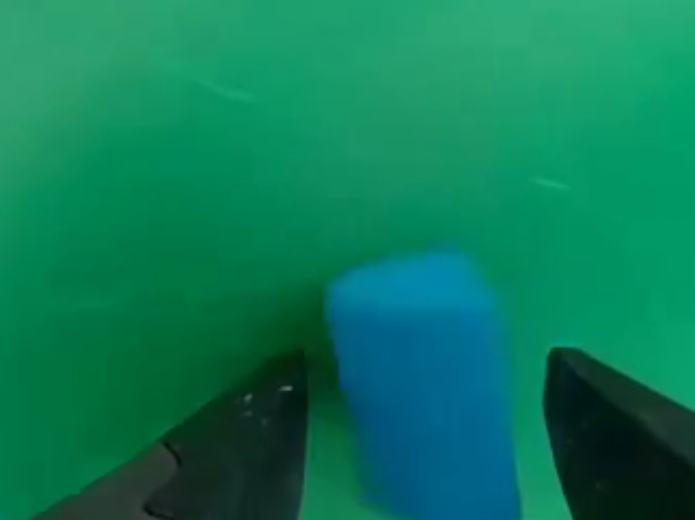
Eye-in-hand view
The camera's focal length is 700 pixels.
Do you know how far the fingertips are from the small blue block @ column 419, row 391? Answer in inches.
0.4 inches

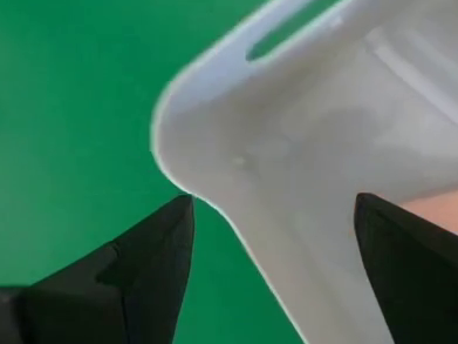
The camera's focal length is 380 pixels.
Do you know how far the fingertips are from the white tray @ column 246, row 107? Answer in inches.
3.2 inches

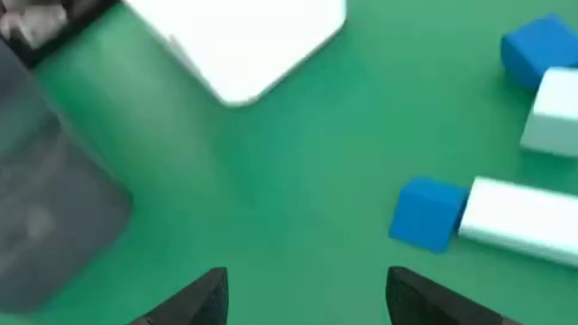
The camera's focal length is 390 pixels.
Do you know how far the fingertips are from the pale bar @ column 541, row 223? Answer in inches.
5.3 inches

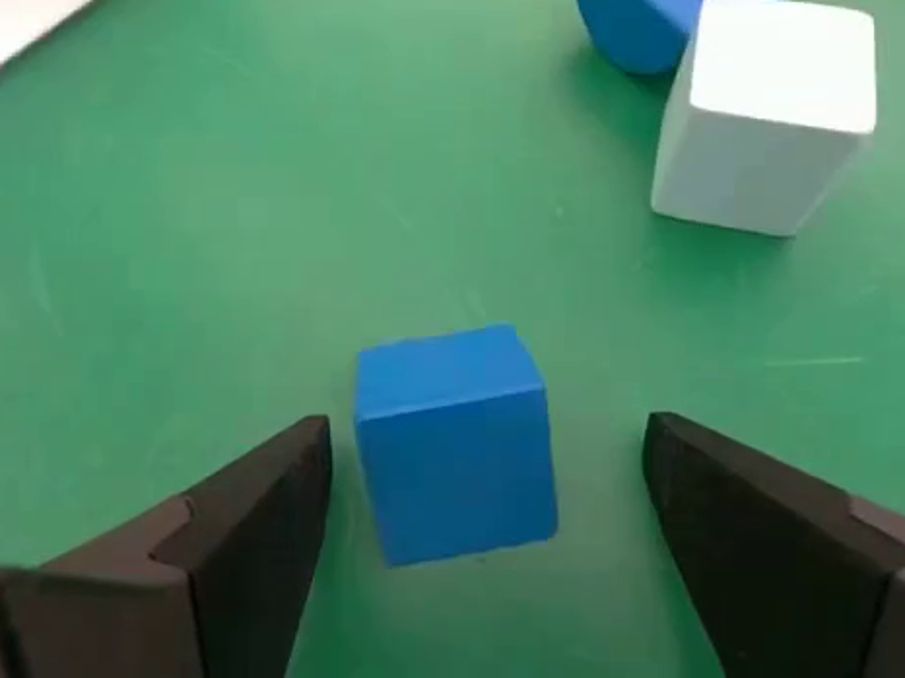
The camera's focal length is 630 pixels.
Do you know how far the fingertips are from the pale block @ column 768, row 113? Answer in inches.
2.8 inches

